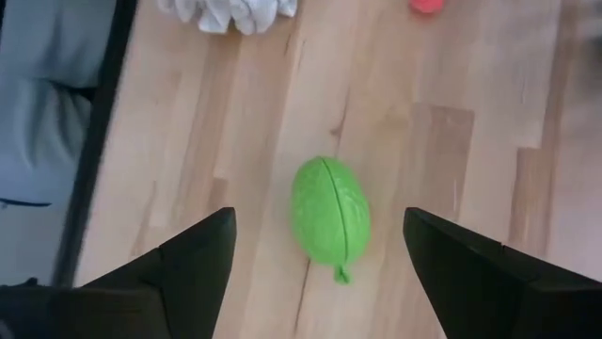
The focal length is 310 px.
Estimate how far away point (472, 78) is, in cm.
21.2
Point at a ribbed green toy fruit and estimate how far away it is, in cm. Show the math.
Pixel: (331, 213)
Opposite edges: (330, 158), (330, 264)
Size in the image = 264 - 158 = 106 px
True size ≈ 6.8 cm
Distance = focal length × true size / size in the image = 310 × 6.8 / 106 = 19.9 cm
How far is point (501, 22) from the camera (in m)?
0.208
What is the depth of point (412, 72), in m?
0.216
